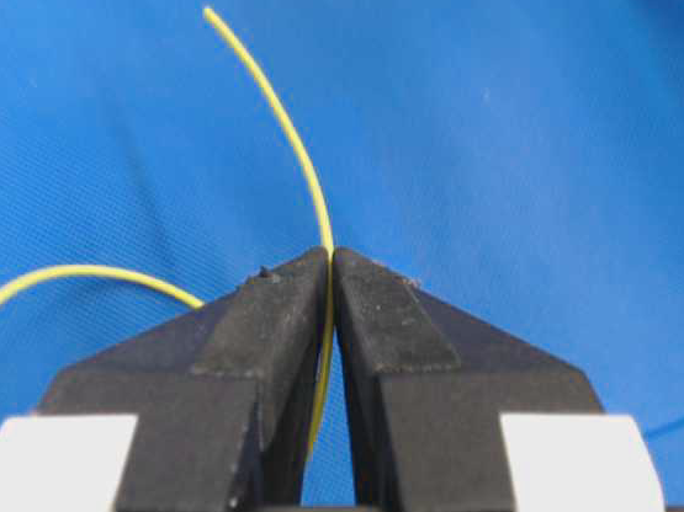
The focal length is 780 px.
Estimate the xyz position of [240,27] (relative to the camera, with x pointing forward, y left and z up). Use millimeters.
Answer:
(241, 31, 71)

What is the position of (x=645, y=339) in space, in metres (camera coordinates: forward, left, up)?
(0.243, -0.093, -0.025)

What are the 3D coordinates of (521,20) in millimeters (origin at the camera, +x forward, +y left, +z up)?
(259, -59, 78)

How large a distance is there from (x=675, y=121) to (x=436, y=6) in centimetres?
8.9

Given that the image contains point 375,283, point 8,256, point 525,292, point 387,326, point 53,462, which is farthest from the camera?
point 525,292

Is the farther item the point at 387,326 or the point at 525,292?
the point at 525,292

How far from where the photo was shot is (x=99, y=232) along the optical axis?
0.216 meters

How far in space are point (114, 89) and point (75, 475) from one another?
0.180 meters

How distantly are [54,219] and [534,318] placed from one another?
142 mm

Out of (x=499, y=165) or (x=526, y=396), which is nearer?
(x=526, y=396)

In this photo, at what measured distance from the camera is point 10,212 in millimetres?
213

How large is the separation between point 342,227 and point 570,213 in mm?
73

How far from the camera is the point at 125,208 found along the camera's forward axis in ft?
0.719

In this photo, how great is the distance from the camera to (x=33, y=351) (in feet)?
0.679

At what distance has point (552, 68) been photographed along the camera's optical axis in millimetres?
256

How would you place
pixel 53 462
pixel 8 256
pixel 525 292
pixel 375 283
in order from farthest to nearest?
pixel 525 292 > pixel 8 256 > pixel 375 283 > pixel 53 462

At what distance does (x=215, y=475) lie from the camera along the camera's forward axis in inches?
2.58

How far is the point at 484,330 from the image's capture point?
0.319ft

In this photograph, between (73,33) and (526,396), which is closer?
(526,396)

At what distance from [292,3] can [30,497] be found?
0.206 metres

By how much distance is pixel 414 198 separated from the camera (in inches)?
9.40

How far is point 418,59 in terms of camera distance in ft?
0.815

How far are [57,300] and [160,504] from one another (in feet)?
0.525
